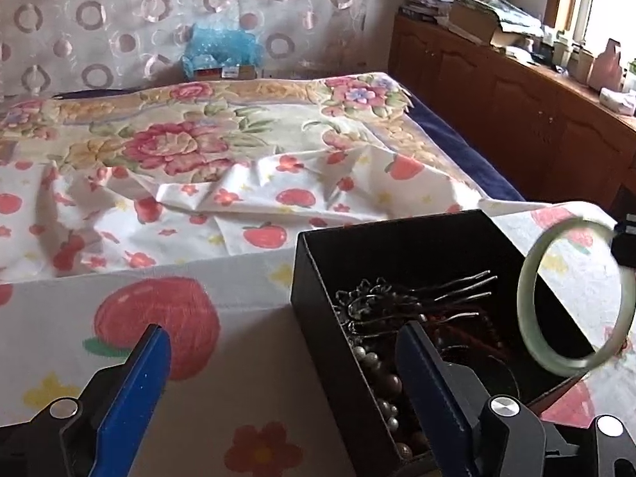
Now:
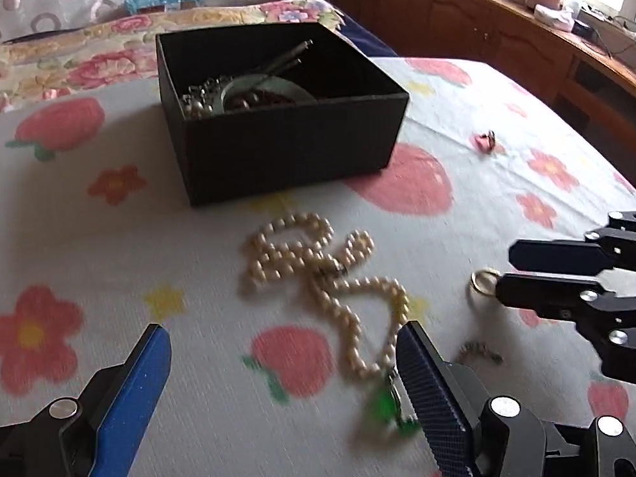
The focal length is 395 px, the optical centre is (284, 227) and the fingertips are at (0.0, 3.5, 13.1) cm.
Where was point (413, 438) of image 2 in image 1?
out of view
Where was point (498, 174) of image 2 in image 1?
[629, 383]
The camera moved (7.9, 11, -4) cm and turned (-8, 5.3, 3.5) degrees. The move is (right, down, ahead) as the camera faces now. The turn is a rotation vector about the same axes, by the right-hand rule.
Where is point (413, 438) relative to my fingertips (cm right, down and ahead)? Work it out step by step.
In image 1: out of view, so can't triangulate
Depth by eye ≈ 13.4 cm
Right of the camera ≈ 5.1 cm
Down from the camera ≈ 8.3 cm
Offset = (right, down, depth) - fingertips = (5.1, 8.3, 13.4) - (0.0, 3.5, 13.1) = (5.1, 4.8, 0.3) cm
Between the fingers? no
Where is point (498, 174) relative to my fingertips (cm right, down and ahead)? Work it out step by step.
In image 1: (629, 383)
Lens distortion: too large to triangulate
Depth by eye ≈ 26.2 cm
Right of the camera ≈ 15.9 cm
Down from the camera ≈ -4.0 cm
Offset = (right, down, depth) - fingertips = (15.9, -4.0, 26.2) - (0.0, 3.5, 13.1) = (15.9, -7.5, 13.1) cm
Between the fingers? no
